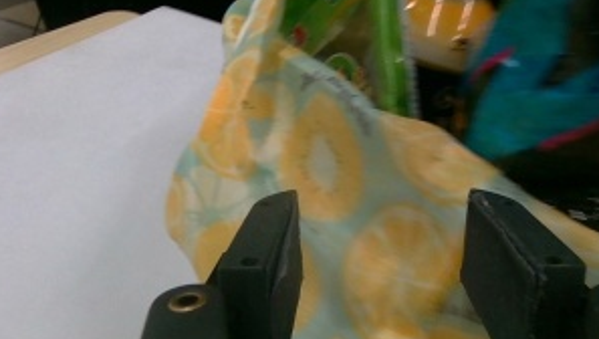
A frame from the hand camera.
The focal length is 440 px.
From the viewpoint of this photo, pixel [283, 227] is 8.7 centimetres away.
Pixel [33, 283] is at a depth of 23.4 centimetres.
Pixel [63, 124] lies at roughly 34.5 centimetres from the camera.
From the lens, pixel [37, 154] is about 31.6 centimetres away.
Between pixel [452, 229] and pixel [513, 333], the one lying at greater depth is pixel [452, 229].
